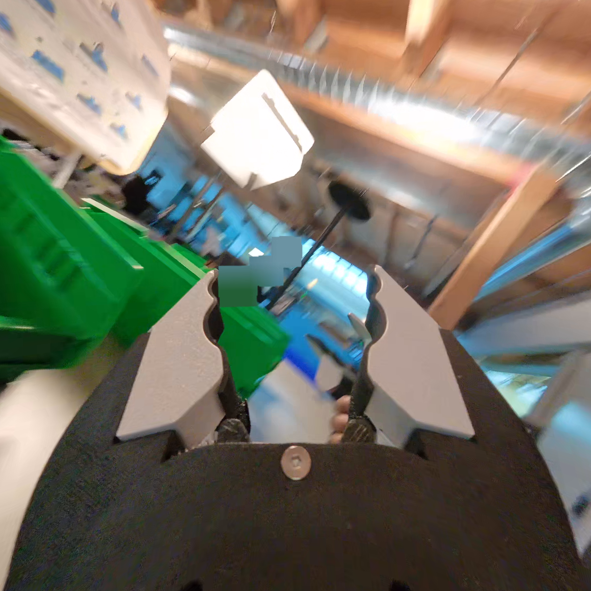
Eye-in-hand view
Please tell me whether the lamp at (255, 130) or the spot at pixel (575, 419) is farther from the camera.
the spot at pixel (575, 419)

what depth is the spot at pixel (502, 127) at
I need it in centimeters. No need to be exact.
approximately 156 cm

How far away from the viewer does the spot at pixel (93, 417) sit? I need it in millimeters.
approximately 62 mm

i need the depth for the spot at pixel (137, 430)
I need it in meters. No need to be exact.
approximately 0.06 m

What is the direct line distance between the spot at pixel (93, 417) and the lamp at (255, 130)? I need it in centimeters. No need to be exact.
approximately 80 cm

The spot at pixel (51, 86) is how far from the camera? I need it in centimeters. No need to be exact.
approximately 44 cm

